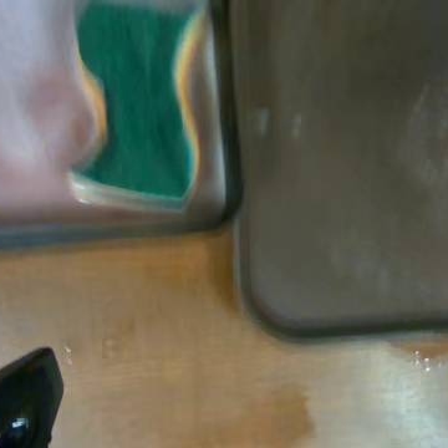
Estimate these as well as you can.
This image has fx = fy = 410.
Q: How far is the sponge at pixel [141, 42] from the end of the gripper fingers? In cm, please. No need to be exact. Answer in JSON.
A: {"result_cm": 20}
